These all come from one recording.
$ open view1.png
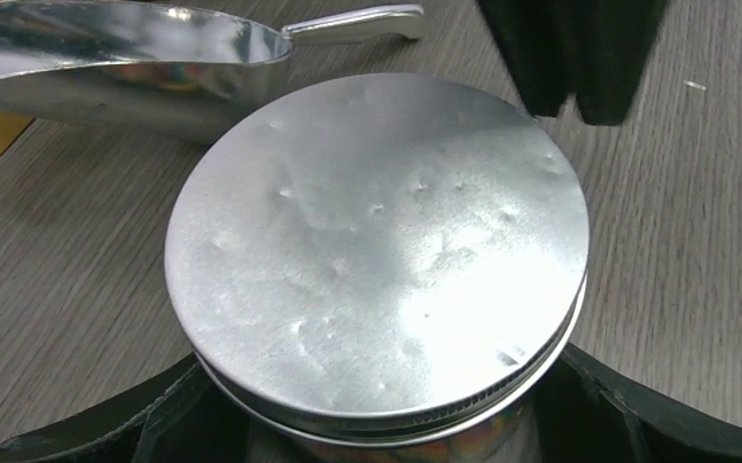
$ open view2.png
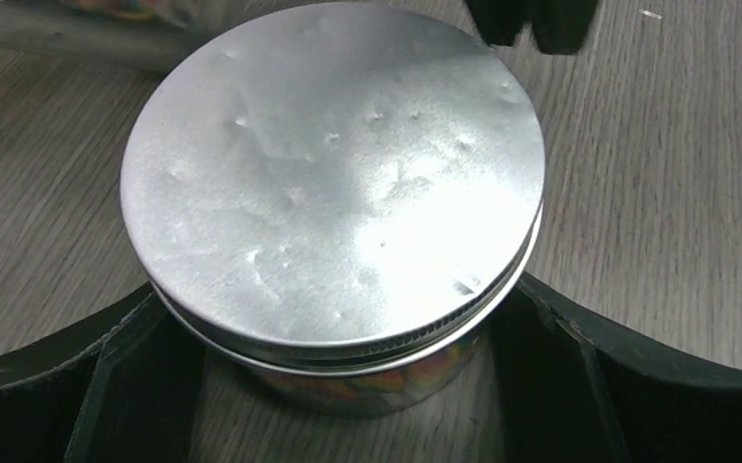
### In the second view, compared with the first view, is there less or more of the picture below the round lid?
more

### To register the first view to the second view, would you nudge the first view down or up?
up

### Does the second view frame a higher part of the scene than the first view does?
no

